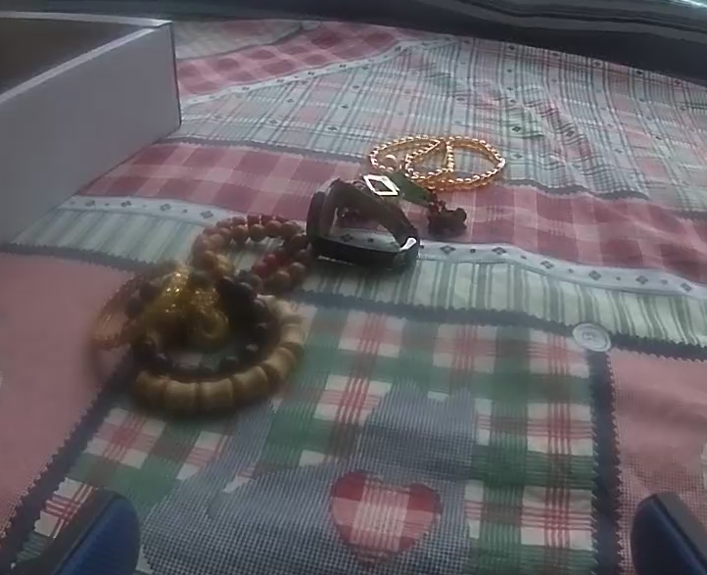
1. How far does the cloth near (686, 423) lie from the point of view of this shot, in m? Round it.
Approx. 0.27m
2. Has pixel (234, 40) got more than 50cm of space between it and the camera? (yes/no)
Yes
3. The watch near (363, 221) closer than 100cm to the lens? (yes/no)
Yes
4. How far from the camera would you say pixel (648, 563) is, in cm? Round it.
Approx. 10cm
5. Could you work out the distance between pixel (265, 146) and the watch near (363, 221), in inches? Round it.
Approx. 5in
